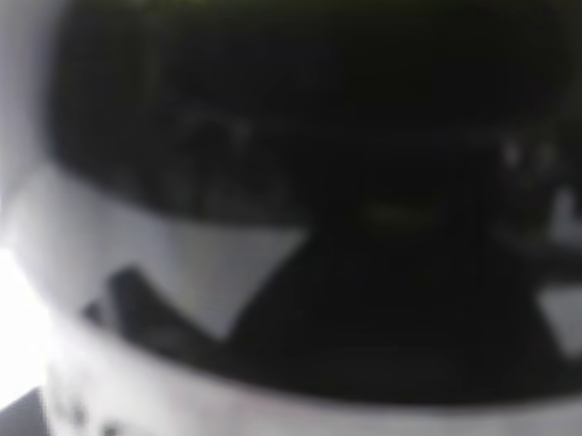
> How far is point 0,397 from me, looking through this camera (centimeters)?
22.9
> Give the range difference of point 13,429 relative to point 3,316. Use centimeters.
-17.9
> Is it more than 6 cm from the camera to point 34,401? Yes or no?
yes
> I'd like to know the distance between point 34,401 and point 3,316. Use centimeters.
18.6
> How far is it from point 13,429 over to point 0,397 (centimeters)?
16.2
